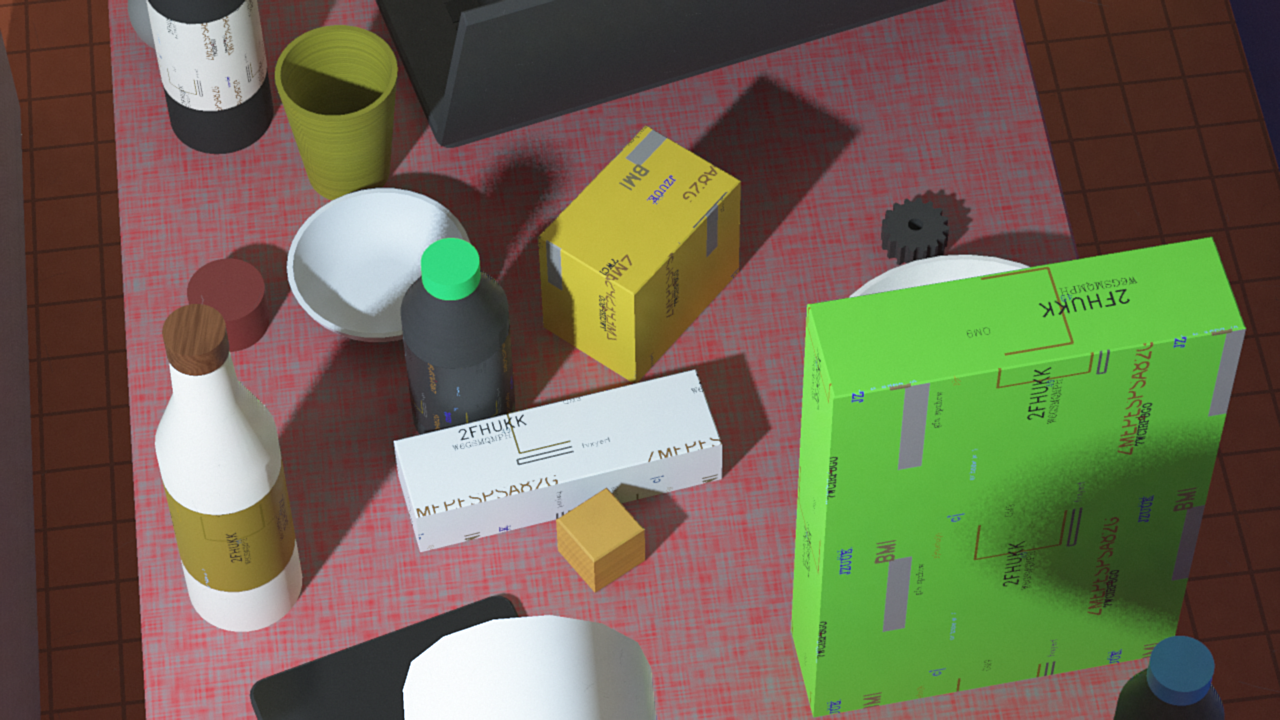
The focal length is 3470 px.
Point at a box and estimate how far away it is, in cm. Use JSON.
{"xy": [640, 254], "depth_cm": 183.6}
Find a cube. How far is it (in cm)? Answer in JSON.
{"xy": [600, 539], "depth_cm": 179.7}
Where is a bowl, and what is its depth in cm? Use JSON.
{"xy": [365, 259], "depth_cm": 193.7}
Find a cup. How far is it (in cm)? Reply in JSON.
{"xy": [340, 106], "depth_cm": 196.7}
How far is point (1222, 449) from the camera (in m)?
2.677
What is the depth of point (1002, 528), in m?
1.654
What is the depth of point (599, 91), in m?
1.979
